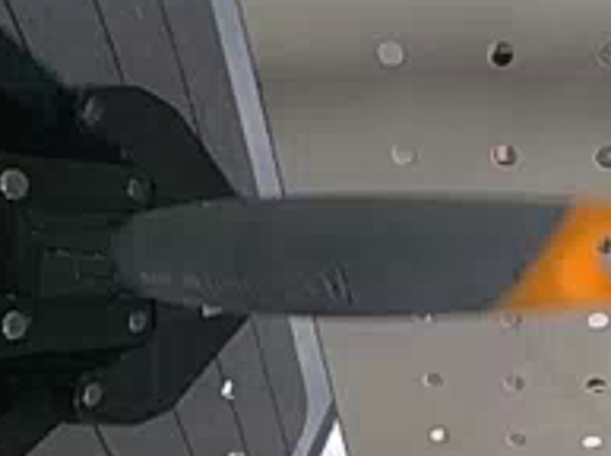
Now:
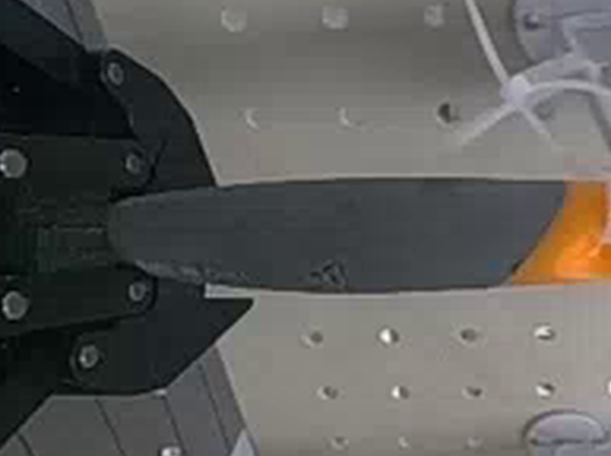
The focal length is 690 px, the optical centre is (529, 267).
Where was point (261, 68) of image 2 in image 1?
[414, 104]
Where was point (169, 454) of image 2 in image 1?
out of view
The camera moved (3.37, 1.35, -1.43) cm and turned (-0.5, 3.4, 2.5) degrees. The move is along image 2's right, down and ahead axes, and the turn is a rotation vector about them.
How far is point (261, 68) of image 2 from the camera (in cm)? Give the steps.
Same point in image 1: (414, 104)
Lens distortion: small
Without the rotation = (414, 104) rotated by (0.5, -3.4, -2.5) degrees = (364, 102)
Shift in x = 364 - 261 = 103 px
Pixels from centre = 364 - 529 = -165 px
Depth = (focal length * move right - pixels from centre * move ahead) / shift = (690 * 3.37 - (-165) * (-1.43)) / 103 = (2325.3 - 235.95) / 103 = 2089.35 / 103 = 20.3 cm
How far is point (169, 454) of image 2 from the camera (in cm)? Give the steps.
Same point in image 1: out of view, so can't triangulate
Depth ~ 73.4 cm
